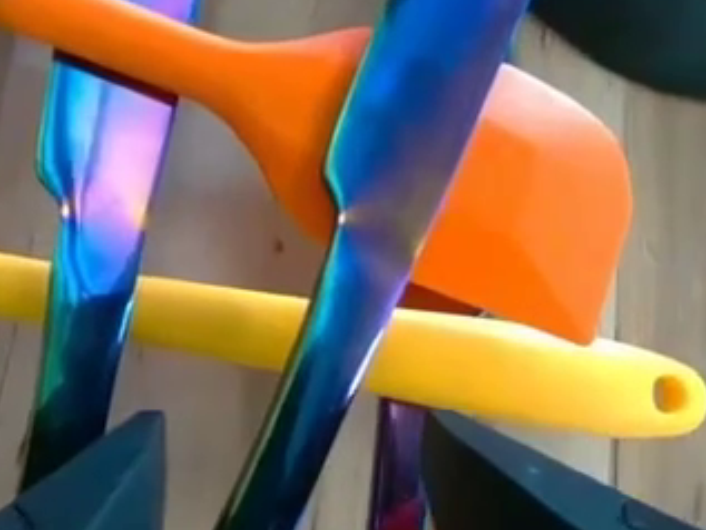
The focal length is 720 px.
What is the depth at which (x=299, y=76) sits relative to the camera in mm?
112

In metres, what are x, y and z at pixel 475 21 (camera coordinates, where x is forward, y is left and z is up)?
(0.115, -0.018, 0.037)

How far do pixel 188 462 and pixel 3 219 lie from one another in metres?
0.06

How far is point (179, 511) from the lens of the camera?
128 mm

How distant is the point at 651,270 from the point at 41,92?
134mm

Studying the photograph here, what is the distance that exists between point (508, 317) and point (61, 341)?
0.07m

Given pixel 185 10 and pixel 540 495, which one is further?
pixel 185 10

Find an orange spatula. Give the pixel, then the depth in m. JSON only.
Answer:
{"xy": [488, 156], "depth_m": 0.121}

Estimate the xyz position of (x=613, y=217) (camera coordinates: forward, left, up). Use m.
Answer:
(0.128, -0.042, 0.008)

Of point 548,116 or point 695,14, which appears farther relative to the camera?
point 695,14

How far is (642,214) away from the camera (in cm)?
17.1

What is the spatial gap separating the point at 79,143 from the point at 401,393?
6.6 centimetres

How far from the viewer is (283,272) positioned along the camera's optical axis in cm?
14.3

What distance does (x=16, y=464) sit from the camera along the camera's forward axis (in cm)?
12.1

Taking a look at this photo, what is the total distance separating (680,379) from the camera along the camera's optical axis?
0.454 feet

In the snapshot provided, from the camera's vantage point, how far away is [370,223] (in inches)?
4.28

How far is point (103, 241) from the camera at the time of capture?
0.350ft

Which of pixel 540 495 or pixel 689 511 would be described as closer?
pixel 540 495
